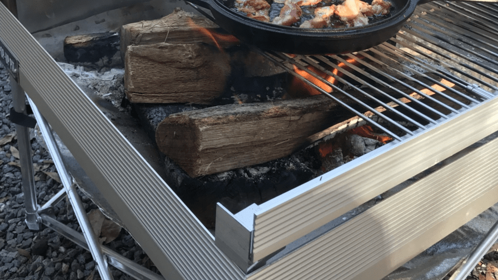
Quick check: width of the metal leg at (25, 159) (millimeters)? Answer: 21 mm
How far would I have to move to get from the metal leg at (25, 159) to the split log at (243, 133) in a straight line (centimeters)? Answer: 49.5 cm
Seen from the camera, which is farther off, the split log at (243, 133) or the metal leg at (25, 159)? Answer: the metal leg
